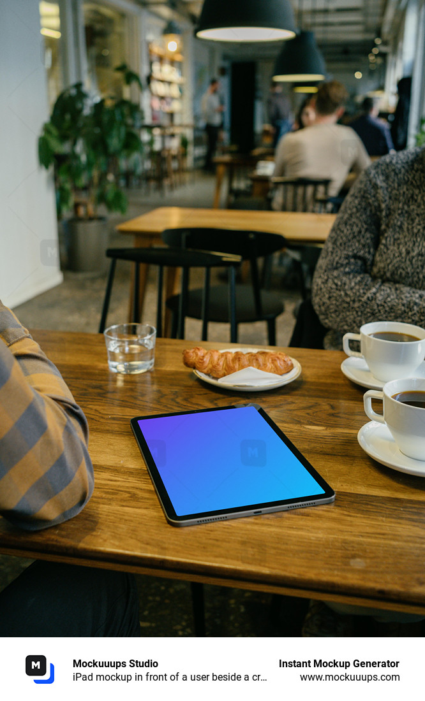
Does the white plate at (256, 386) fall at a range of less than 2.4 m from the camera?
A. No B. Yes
B.
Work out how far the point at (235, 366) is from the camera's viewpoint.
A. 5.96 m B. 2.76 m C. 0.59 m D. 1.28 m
D.
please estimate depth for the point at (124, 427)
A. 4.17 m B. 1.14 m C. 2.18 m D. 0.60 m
B.
